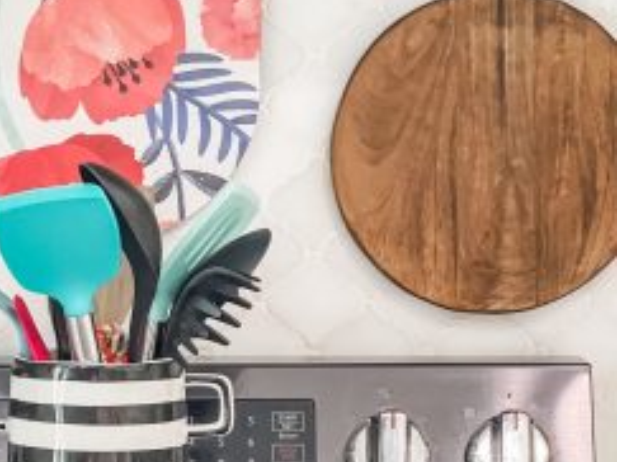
<question>Is the teal silicone spatula at <62, 252>'s width bigger than 0.18 m? Reply YES or NO.</question>
<answer>NO</answer>
